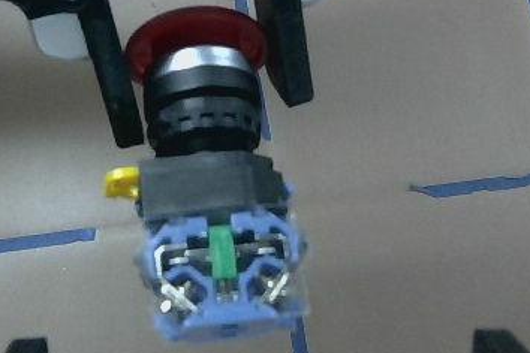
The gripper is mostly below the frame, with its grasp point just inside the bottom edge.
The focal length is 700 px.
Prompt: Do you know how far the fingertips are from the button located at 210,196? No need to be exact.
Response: About 4 centimetres from the button located at 210,196.

